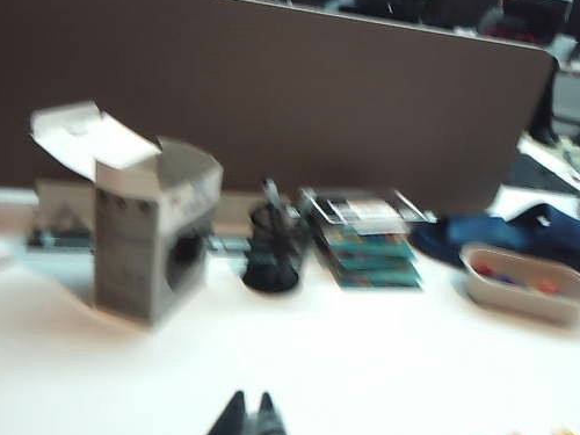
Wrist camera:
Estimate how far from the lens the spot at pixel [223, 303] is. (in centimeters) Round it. 67 cm.
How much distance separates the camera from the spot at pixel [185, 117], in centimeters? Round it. 79 cm.
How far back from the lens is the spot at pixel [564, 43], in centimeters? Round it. 480 cm.
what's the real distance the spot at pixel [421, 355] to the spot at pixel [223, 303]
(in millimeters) 252 mm.
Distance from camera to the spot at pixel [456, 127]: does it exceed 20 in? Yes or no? Yes.
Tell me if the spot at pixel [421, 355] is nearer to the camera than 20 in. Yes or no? No.
